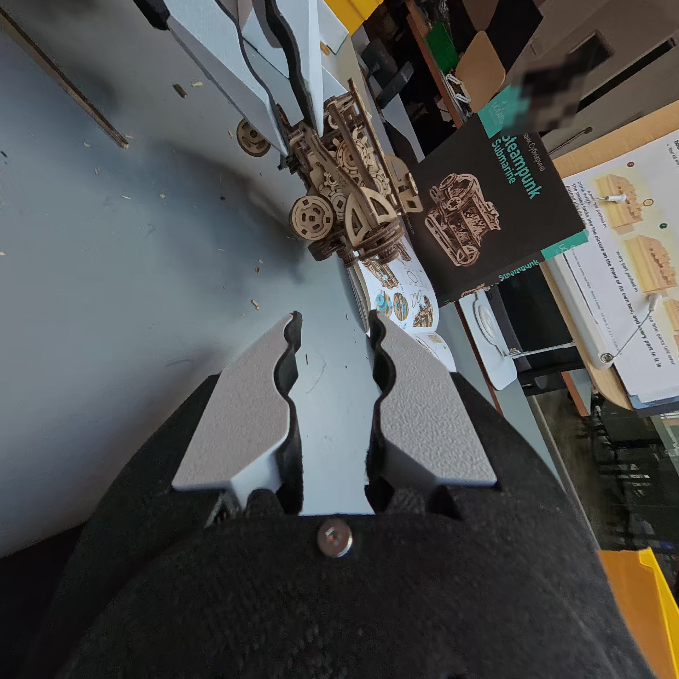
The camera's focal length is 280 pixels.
**Point [265, 145] or point [638, 573]: which one is nearer the camera?
A: point [638, 573] B: point [265, 145]**
B

**Between point [332, 270] and point [421, 282], which is further from where the shot was taken?
A: point [421, 282] B: point [332, 270]**
A

**From the camera, how far is point [257, 50]?
A: 13.6 cm B: 3.0 cm C: 6.3 cm D: 29.3 cm**
D

**which one closer to camera, point [285, 76] or point [112, 61]?
A: point [285, 76] B: point [112, 61]**
B

**How far apart, point to point, are point [285, 76] and point [112, 61]?
A: 40.3 cm B: 156.9 cm C: 20.4 cm D: 79.5 cm**
C

